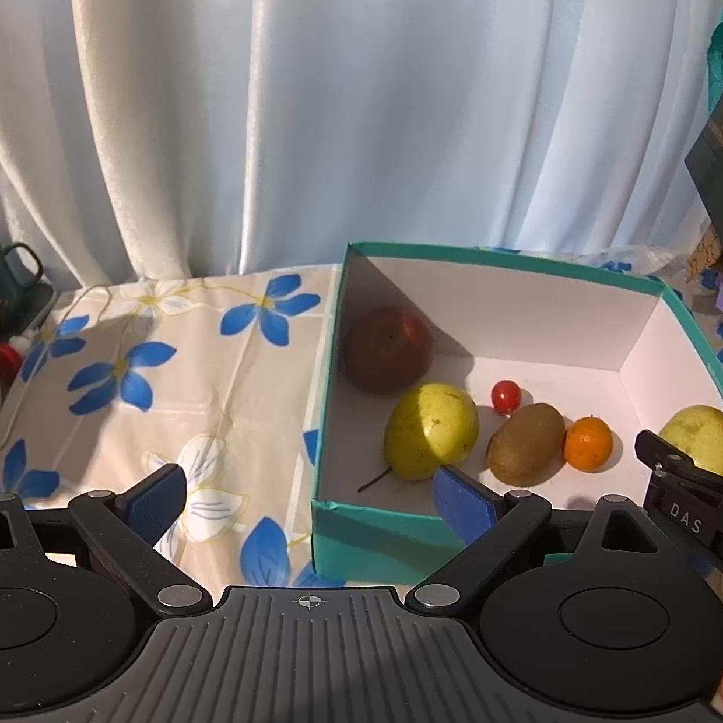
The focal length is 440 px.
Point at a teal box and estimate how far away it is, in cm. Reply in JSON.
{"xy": [603, 343], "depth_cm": 33.1}
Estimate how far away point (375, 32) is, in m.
0.301
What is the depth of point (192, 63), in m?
0.302
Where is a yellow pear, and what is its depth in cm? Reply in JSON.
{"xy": [431, 430], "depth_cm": 25.6}
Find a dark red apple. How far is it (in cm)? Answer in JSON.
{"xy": [389, 346], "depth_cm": 30.8}
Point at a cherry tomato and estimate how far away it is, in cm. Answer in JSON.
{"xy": [505, 393], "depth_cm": 31.5}
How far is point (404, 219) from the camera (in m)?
0.465
